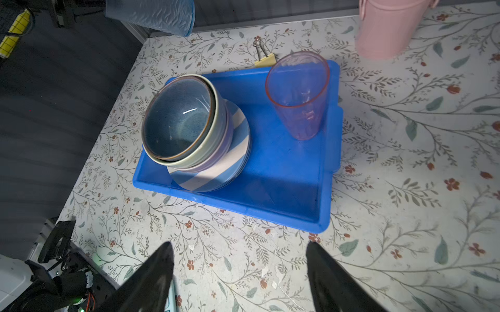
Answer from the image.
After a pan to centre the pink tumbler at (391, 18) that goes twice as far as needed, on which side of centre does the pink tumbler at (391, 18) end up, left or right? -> Left.
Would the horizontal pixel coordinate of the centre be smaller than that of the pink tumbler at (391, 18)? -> Yes.
